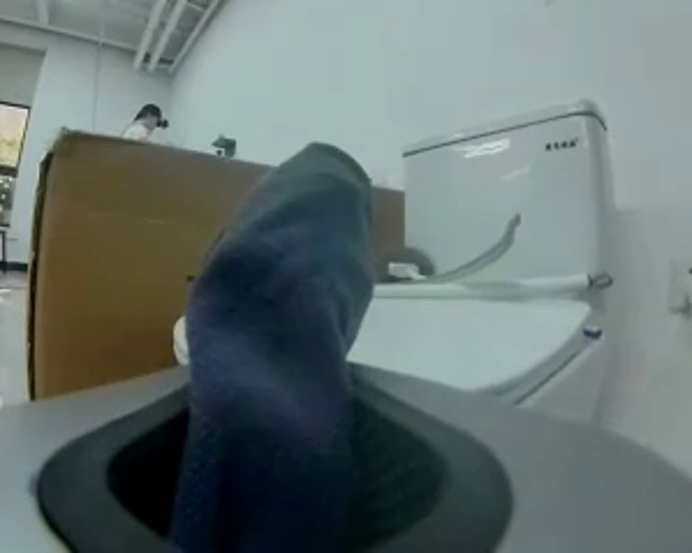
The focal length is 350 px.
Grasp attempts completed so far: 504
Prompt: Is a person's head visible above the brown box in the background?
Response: Yes, a person with dark hair can be seen above the box.

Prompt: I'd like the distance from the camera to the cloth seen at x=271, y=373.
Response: 0.083 m.

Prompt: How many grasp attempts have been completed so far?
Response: 504 grasp attempts

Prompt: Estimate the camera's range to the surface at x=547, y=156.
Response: 0.473 m.

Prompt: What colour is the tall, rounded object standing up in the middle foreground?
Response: Dark blue

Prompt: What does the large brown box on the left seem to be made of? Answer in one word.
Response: Cardboard

